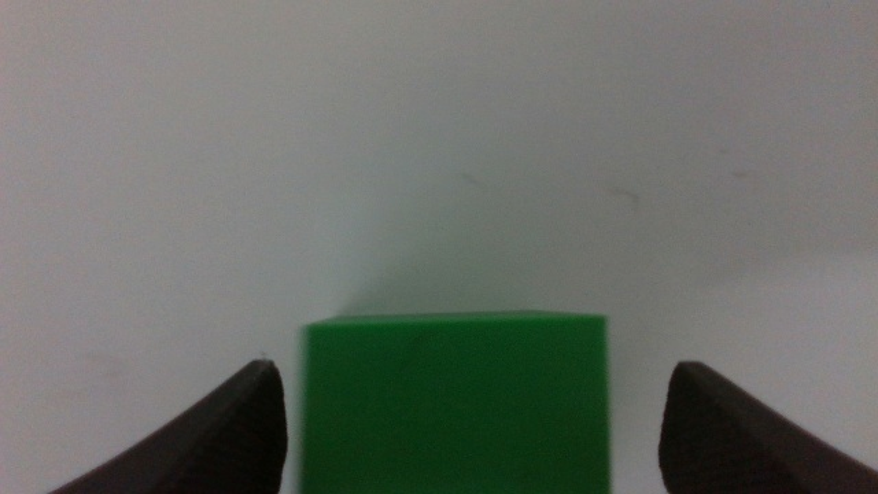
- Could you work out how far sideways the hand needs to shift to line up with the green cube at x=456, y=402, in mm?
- left 4 millimeters
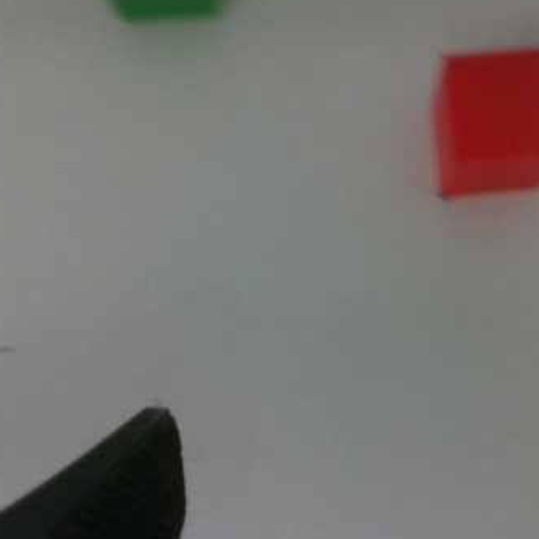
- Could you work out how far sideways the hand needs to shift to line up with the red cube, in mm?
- right 48 millimeters
